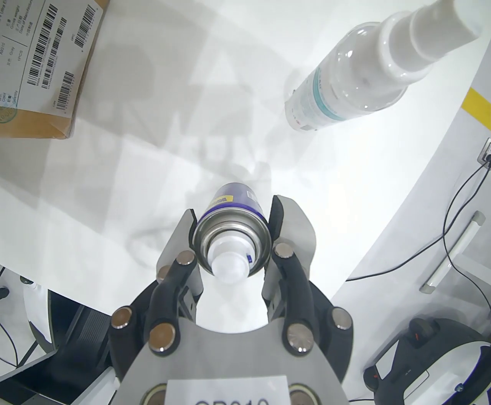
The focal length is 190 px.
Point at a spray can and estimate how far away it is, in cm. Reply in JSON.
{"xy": [232, 238], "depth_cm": 8.6}
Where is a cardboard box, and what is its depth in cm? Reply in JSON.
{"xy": [46, 40], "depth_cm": 12.5}
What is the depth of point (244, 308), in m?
0.237
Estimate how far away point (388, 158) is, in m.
0.185
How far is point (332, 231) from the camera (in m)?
0.207
